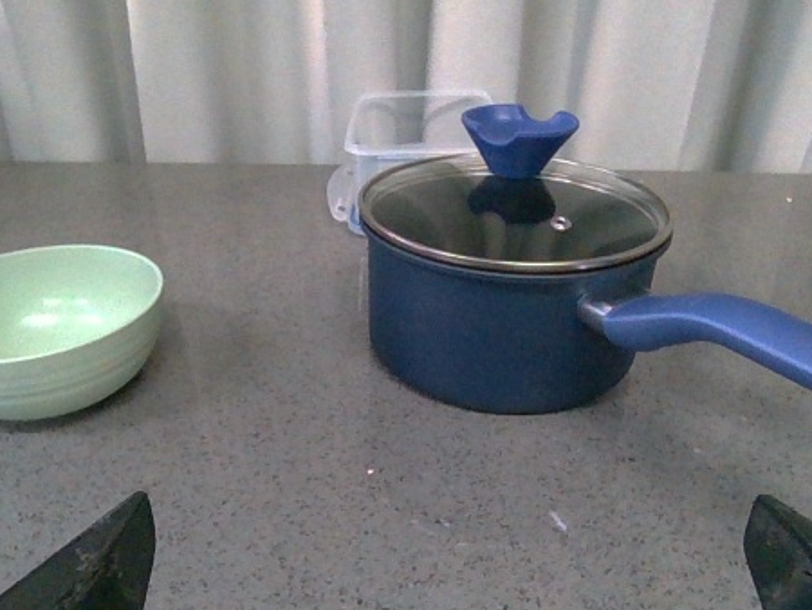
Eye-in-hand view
Question: Give the along-axis distance from the fingertip plane to the green bowl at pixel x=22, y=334.
Answer: Close to 301 mm.

Question: How far should you strafe to line up with the green bowl?
Answer: Best guess: 223 mm left.

